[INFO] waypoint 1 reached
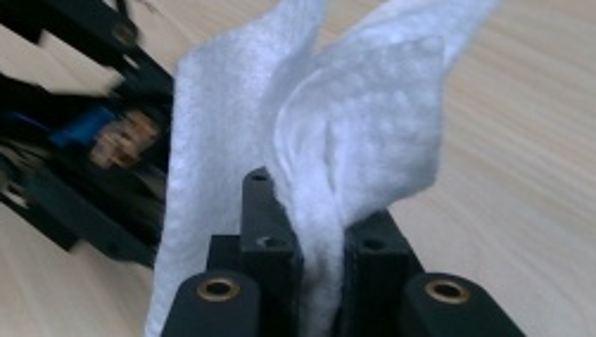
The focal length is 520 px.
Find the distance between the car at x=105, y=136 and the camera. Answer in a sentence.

The car at x=105, y=136 lies at roughly 0.131 meters from the camera.

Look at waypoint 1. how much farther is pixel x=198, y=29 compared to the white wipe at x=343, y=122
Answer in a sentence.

Behind the white wipe at x=343, y=122, at a greater camera distance, sits pixel x=198, y=29, by 0.238 meters.

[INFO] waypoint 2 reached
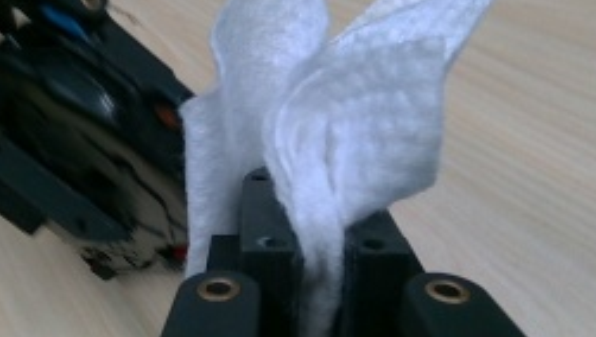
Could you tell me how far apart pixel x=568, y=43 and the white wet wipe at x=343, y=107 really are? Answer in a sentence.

As the crow flies, pixel x=568, y=43 to the white wet wipe at x=343, y=107 is 0.240 meters.

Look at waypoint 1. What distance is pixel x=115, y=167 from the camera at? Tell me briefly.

The image puts pixel x=115, y=167 at a depth of 0.130 meters.

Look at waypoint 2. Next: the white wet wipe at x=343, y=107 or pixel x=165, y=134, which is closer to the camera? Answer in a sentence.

Checking the white wet wipe at x=343, y=107 against pixel x=165, y=134, the one with less depth is the white wet wipe at x=343, y=107.

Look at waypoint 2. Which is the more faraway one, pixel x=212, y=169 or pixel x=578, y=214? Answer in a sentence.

Of pixel x=212, y=169 and pixel x=578, y=214, the camera is farther from pixel x=578, y=214.

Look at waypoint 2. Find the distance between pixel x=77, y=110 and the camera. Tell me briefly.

The image puts pixel x=77, y=110 at a depth of 0.128 meters.

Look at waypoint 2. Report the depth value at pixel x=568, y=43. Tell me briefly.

The distance between the lens and pixel x=568, y=43 is 0.283 meters.

